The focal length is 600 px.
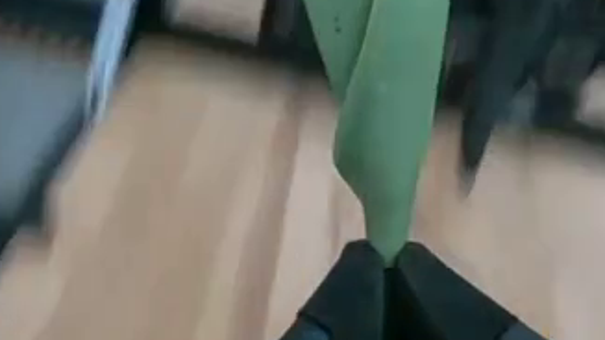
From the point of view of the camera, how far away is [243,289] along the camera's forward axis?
0.442m

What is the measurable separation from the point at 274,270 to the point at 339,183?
122 millimetres

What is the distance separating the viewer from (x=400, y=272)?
0.090 metres

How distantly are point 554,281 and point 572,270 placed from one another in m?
0.028

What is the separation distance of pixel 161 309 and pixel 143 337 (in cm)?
2.4

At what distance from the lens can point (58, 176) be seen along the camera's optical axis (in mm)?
482

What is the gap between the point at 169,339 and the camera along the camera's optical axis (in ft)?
1.314

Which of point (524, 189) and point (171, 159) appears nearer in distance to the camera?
point (171, 159)

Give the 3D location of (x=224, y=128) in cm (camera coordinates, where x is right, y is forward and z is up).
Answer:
(-7.2, 56.9, 3.9)

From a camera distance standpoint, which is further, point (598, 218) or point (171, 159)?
point (598, 218)

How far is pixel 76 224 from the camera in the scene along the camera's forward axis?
45.2 cm

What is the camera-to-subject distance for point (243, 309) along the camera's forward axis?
429 mm

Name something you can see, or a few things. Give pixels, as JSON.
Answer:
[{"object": "tulip stem", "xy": [383, 47]}]

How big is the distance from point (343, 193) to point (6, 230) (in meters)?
0.269

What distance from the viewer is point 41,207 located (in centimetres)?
45.2

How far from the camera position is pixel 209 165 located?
529mm

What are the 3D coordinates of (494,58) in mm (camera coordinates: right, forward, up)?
(96, 292, 55)

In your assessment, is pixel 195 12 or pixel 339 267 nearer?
pixel 339 267
